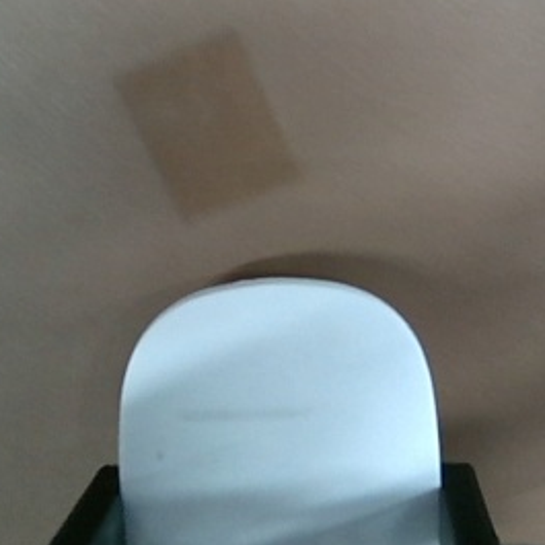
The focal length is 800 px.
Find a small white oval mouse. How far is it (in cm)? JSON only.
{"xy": [282, 439], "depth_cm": 14.4}
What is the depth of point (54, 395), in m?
0.159
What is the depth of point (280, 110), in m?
0.145
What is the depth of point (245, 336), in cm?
14.2
